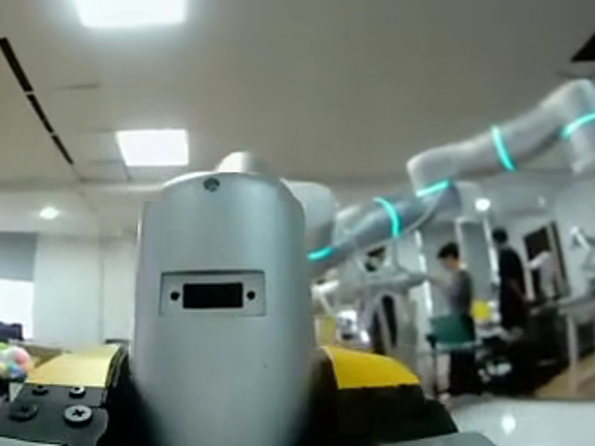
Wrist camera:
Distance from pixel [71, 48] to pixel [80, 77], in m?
0.294 meters
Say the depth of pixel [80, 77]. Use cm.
216.6 centimeters
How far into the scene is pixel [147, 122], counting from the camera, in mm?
2841 millimeters
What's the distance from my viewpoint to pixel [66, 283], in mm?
4258 millimeters
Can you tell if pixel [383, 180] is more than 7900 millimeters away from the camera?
No
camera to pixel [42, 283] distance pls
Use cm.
417.8 centimeters
